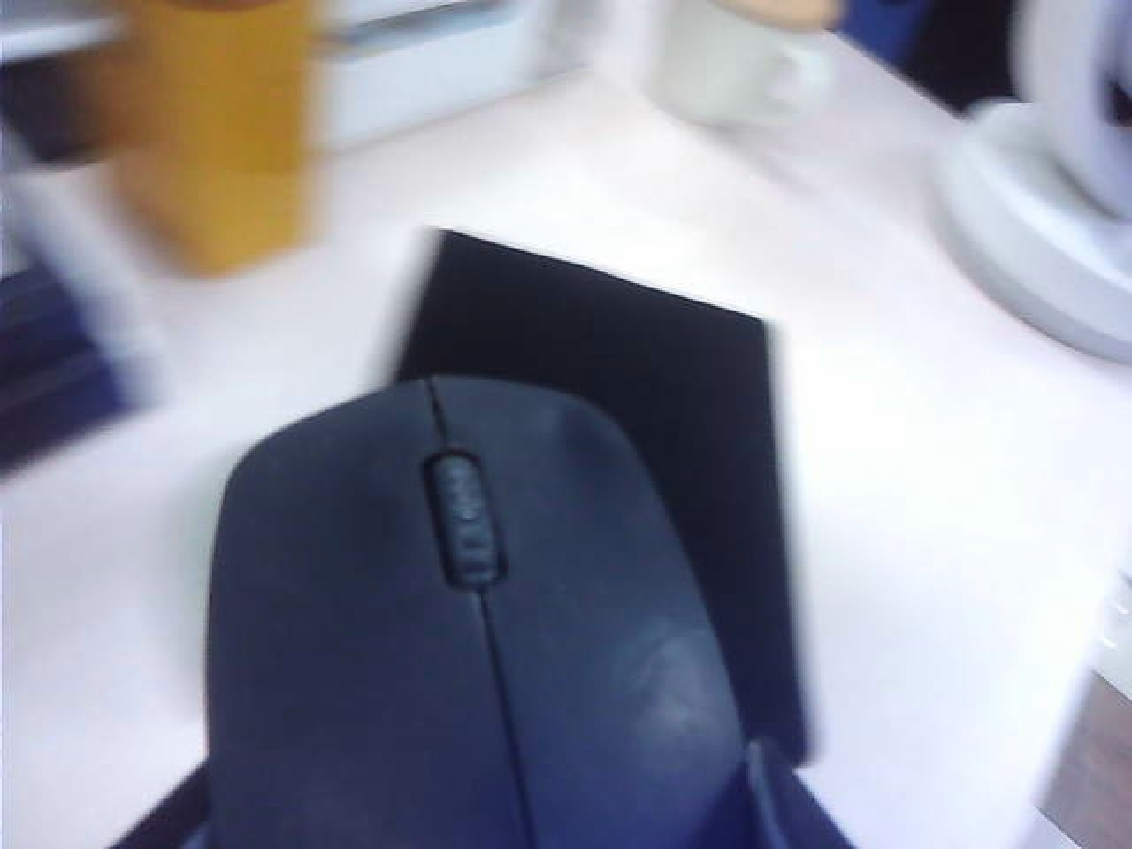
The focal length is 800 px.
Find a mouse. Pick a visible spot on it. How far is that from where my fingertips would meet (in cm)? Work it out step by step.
Where the fingertips would meet: at (502, 748), depth ≈ 9.5 cm
Mouse: at (466, 646), depth ≈ 8.7 cm
Forward = object depth - fingertip depth = 8.7 - 9.5 = -0.8 cm
Right of the fingertips ≈ -0.3 cm
Down from the fingertips ≈ -1.4 cm
Total distance = √(forward² + right² + down²) = √((-0.8)² + (-0.3)² + (-1.4)²) = 1.6 cm
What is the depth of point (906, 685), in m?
0.309
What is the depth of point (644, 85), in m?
0.526
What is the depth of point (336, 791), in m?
0.080
